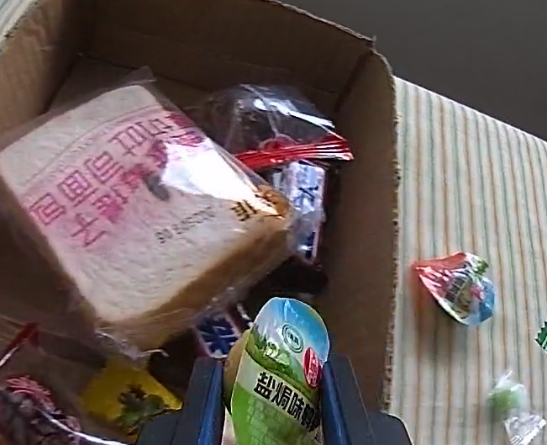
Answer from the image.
Please report the distance between the lens and the cardboard box located at (370, 219).

21 centimeters

Please report the distance between the lens and the wrapped bread slice located at (131, 211).

17 centimeters

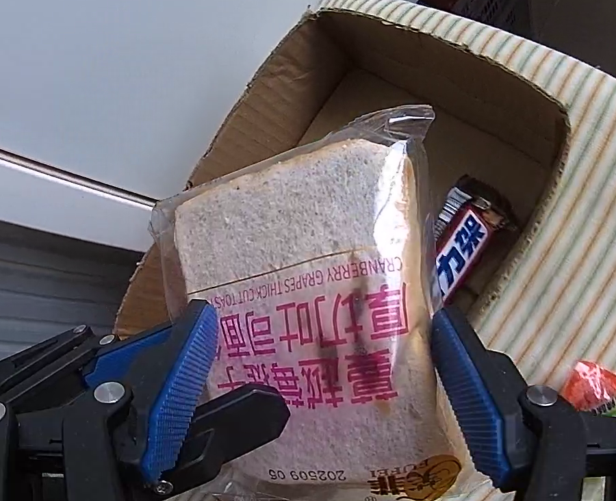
Please report the distance between the lens and the box located at (385, 72).

24 centimeters

Please report the distance between the lens and the orange packet located at (597, 387).

16 centimeters

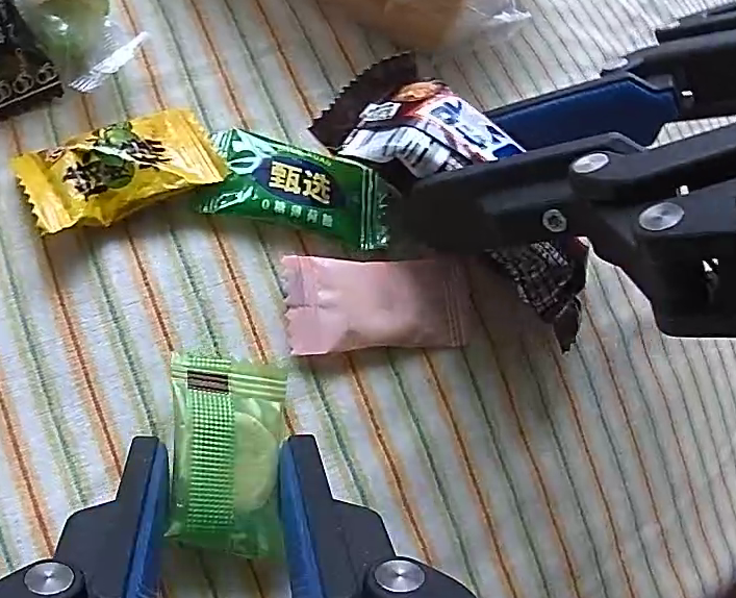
Please report the distance between the lens and the small green candy packet located at (226, 422).

12 centimeters

Please report the distance between the lens and the pink packet located at (372, 302).

16 centimeters

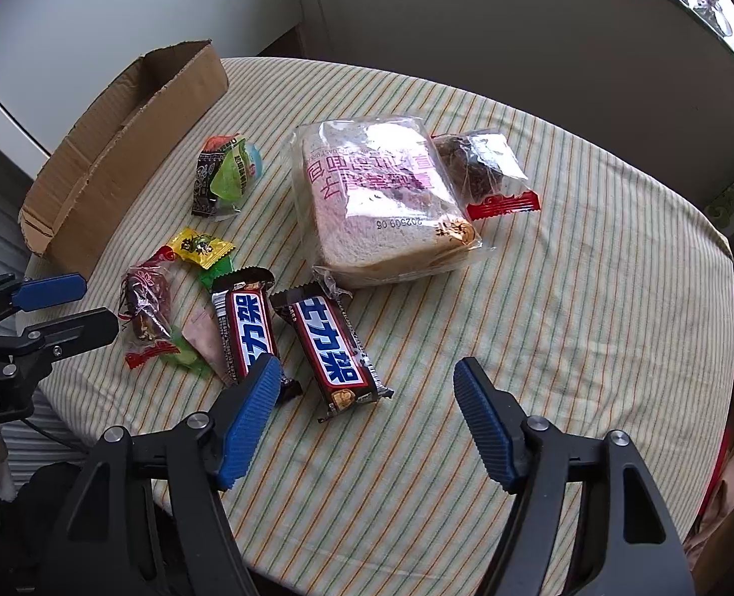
Please report the distance between the lens and the bagged bread loaf located at (387, 205).

15 centimeters

Please report the distance between the lens and pixel (506, 231).

18 centimeters

